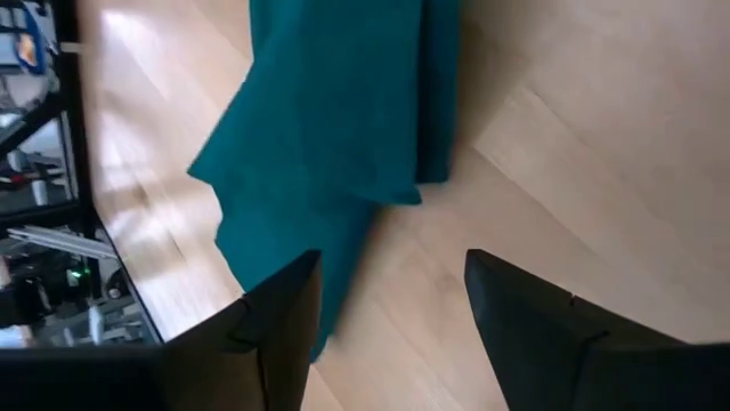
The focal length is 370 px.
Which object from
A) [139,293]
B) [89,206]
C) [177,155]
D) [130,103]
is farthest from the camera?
[89,206]

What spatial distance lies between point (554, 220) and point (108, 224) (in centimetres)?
64.9

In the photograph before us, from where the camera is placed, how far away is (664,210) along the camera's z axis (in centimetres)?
9.9

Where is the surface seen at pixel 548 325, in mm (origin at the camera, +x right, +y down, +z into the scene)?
(34, 22, 68)

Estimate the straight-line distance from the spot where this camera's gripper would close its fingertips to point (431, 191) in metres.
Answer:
0.049

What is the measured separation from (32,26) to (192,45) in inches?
12.88

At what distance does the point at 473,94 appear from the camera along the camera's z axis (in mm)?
127

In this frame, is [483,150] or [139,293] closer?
[483,150]

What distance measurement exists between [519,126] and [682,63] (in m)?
0.041

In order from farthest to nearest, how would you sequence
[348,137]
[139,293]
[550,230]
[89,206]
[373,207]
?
[89,206] > [139,293] > [373,207] > [348,137] > [550,230]

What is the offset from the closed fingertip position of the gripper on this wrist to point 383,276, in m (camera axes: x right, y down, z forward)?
(-0.001, 0.017, 0.070)

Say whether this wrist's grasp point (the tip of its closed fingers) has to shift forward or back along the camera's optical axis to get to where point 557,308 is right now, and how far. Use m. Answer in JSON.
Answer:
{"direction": "back", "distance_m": 0.039}

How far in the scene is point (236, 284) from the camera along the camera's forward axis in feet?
0.986

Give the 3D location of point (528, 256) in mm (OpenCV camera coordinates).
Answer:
(57, 18, 128)

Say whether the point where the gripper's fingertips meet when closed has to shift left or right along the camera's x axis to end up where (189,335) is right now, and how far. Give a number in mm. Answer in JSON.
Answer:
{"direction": "left", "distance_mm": 39}

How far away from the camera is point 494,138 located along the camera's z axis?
0.125 m

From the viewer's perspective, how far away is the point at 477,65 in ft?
0.404

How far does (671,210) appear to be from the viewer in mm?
98

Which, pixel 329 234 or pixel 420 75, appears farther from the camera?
pixel 329 234

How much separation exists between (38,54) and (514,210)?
57.1cm

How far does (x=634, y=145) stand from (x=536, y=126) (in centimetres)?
2.6

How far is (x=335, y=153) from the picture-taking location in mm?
153

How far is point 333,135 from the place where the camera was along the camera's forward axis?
0.493 ft

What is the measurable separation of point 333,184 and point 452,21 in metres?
0.078

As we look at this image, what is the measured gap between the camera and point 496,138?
0.125 metres

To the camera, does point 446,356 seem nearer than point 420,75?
No

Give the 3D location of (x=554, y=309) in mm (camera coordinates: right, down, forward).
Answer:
(36, 20, 70)
